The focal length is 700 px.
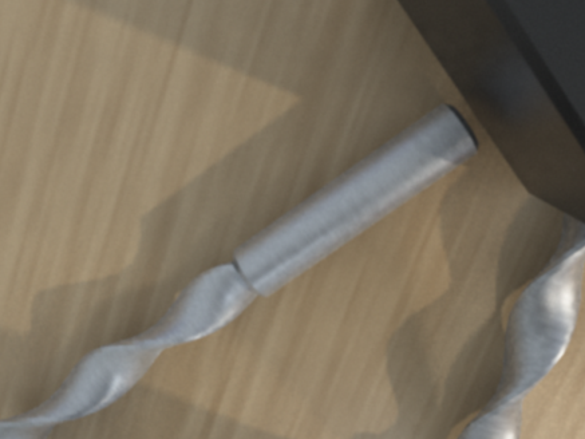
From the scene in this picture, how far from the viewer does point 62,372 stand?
0.116 meters

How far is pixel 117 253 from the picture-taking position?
111mm

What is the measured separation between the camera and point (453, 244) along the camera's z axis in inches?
4.39

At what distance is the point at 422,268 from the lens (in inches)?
4.42

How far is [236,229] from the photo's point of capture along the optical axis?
0.111 m

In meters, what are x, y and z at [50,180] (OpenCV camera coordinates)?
(-0.037, -0.006, 0.109)

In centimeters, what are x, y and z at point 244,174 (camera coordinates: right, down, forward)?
(-0.7, -0.7, 10.9)

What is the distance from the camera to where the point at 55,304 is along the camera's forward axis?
0.113m

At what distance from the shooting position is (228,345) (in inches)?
4.53

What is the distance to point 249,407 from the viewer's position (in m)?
0.117

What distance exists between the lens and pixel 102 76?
4.15 inches

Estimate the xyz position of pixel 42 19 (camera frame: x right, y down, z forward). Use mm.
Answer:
(-36, -29, 103)
